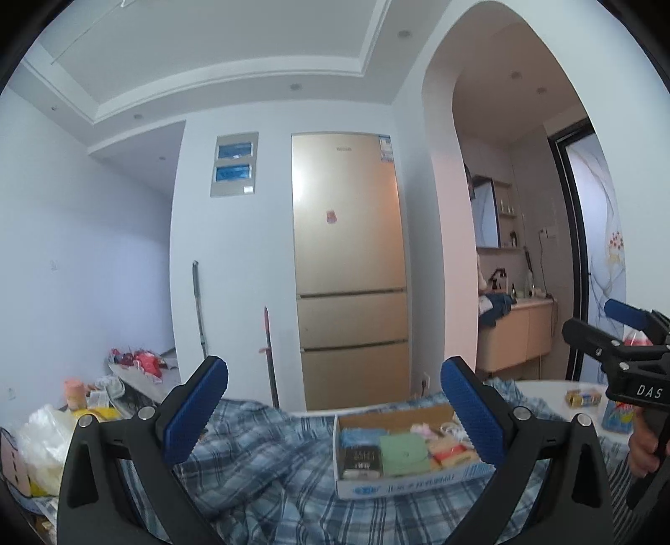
Q1. Can you tell me whether the gold fridge near (349, 268) or the cardboard box near (402, 488) is closer to the camera? Reply in plain English.
A1. The cardboard box, it seems.

Q2. In this image, is the blue plaid shirt near (267, 473) over 5 inches away from the camera?
A2. Yes

Q3. I want to know how far the spot at (315, 268) is from the camera. Reply in plain English.
A3. Around 45.7 inches.

